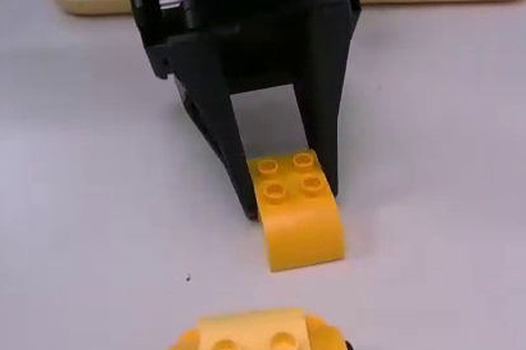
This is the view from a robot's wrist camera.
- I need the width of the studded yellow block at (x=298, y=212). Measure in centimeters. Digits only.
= 3.2
